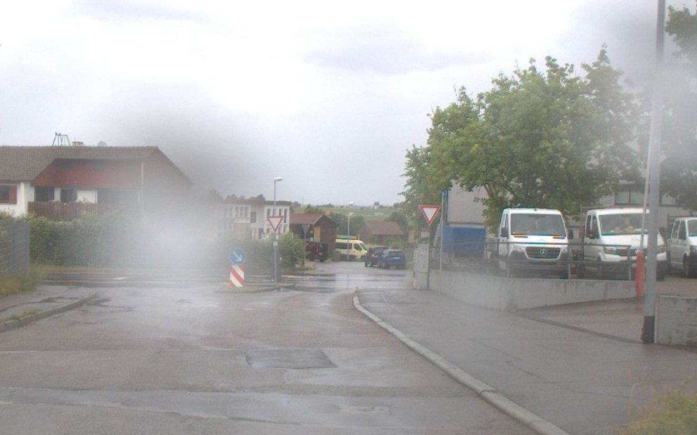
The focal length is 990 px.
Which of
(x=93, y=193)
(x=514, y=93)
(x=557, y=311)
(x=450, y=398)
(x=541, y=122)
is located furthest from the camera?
(x=93, y=193)

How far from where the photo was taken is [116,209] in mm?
72414

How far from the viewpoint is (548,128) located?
37714 mm

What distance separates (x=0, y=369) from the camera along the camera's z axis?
12.6 meters

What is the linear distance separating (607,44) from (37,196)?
47950mm

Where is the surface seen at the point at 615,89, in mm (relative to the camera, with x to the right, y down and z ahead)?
(10229, -4680, 38752)

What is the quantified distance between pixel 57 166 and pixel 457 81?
45.0m

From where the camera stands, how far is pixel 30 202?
72.9 meters

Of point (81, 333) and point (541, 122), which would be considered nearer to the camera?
point (81, 333)

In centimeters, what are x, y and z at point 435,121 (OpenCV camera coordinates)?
(373, -394, 4302)

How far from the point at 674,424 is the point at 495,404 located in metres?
3.27

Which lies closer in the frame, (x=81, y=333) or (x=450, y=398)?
(x=450, y=398)

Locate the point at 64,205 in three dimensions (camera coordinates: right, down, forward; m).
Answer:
(-21.12, -0.81, 72.42)

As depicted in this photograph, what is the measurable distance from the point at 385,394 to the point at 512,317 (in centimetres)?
1167

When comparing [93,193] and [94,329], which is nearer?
[94,329]

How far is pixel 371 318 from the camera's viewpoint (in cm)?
2306

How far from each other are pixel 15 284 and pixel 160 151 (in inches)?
1815

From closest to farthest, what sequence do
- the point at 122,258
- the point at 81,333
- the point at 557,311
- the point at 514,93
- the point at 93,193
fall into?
the point at 81,333, the point at 557,311, the point at 514,93, the point at 122,258, the point at 93,193

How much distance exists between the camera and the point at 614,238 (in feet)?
104

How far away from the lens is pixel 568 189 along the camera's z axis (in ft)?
126

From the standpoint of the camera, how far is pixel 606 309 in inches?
941

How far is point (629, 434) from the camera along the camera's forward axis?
7.45 m

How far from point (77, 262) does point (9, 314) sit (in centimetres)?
4497
